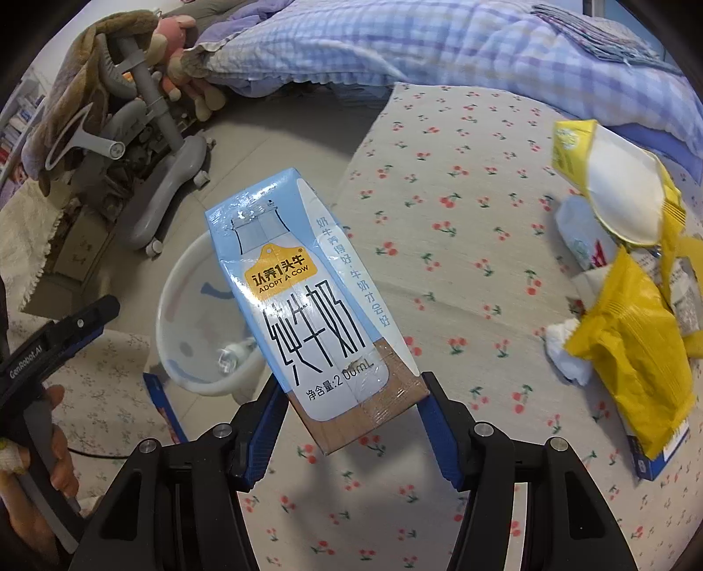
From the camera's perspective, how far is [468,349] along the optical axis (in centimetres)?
15.7

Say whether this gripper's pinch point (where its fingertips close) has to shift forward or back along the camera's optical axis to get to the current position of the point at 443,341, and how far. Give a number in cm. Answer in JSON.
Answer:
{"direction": "forward", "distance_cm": 3.4}

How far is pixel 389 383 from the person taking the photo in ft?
0.298

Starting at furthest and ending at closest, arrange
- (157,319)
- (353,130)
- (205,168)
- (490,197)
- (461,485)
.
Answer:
(205,168) > (353,130) > (157,319) > (490,197) > (461,485)

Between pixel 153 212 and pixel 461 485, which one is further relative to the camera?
pixel 153 212

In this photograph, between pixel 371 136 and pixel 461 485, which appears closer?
pixel 461 485

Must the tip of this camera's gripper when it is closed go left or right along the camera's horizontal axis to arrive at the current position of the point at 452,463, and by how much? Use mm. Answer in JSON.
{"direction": "right", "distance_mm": 28}

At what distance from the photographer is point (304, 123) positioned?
801 mm

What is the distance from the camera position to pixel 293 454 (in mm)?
167

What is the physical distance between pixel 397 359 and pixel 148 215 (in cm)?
107.7

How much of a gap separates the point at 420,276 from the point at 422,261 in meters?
0.012

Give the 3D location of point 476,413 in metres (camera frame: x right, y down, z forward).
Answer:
(0.074, 0.063, 0.143)

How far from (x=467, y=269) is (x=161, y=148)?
164.8 cm

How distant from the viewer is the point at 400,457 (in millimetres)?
147

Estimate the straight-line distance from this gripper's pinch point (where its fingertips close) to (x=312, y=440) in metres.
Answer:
0.070

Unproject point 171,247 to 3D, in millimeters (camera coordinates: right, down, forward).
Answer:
(-647, -221, 787)

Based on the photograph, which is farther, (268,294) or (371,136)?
(371,136)

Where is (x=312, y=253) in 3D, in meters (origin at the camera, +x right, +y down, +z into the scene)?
(-0.015, -0.021, 0.099)

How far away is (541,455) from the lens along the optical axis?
60 millimetres

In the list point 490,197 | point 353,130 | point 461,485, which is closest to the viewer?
point 461,485

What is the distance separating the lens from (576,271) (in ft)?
0.487

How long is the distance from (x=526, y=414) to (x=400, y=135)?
279 mm

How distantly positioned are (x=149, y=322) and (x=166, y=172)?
0.623 m

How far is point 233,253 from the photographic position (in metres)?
0.099

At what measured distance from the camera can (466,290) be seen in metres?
0.169

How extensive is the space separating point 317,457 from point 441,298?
135 millimetres

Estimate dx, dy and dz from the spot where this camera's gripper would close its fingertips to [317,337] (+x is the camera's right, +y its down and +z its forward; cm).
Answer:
(-1.3, -2.7, -3.7)
